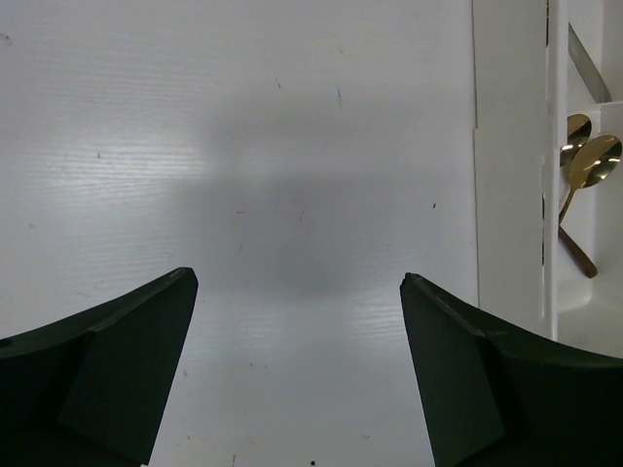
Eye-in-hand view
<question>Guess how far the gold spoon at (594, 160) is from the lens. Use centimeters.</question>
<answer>30.2</answer>
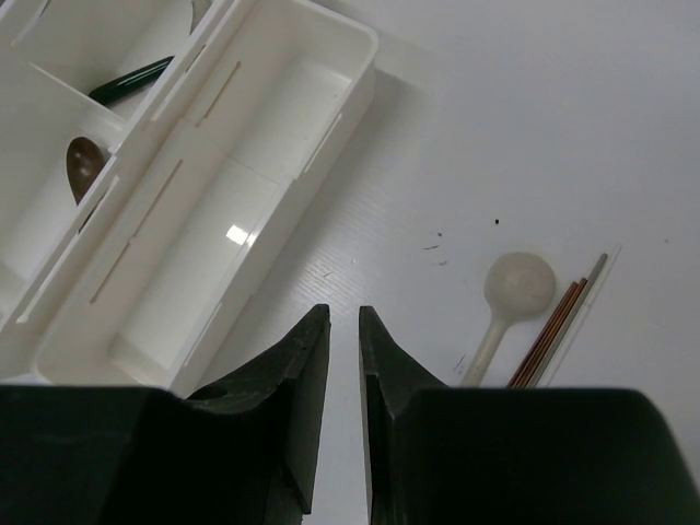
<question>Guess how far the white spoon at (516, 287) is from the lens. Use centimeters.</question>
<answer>28.7</answer>
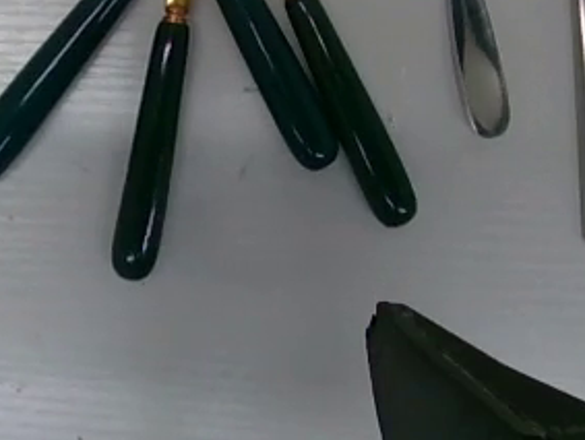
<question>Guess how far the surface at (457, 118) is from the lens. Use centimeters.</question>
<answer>27.3</answer>
